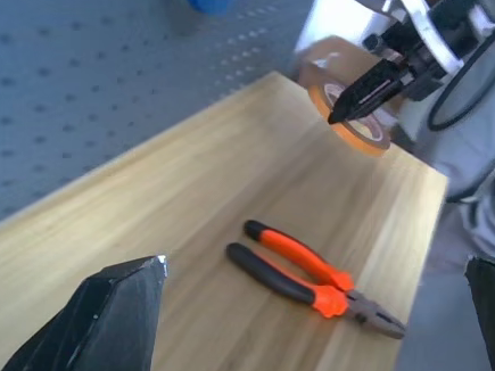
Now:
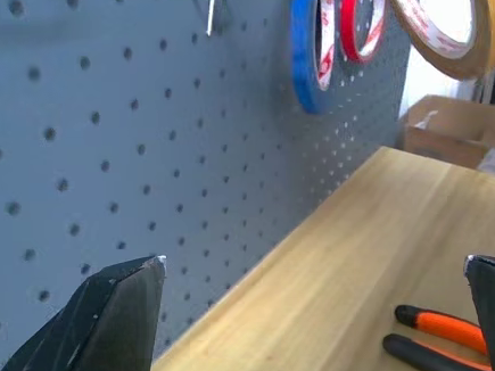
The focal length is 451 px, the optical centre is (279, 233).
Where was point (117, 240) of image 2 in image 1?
out of view
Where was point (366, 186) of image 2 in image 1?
[249, 105]
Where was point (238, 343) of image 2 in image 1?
[87, 224]
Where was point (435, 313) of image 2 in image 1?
[278, 232]
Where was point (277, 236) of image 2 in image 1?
[148, 131]
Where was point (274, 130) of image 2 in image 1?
[165, 20]
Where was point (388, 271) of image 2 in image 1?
[248, 188]
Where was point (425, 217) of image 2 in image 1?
[294, 148]
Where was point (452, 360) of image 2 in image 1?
[282, 273]
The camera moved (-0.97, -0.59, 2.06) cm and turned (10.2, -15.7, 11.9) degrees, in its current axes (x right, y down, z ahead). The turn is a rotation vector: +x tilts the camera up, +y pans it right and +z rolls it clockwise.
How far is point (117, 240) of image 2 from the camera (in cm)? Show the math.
Match in image 1: out of view, so can't triangulate
Depth ~ 24.3 cm
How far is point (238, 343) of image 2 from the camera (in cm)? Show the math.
Match in image 1: (87, 224)
Lens distortion: small
With the camera's turn undone = (87, 224) rotated by (-10.2, 15.7, -11.9) degrees = (228, 328)
Disparity in y = 328 - 343 = -15 px
Pixels from centre = 328 - 233 = 95 px
Depth = (focal length * move down - pixels from centre * move ahead) / disparity = (451 * (-0.59) - 95 * 2.06) / (-15) = (-266.09 - 195.7) / (-15) = -461.79 / (-15) = 30.8 cm
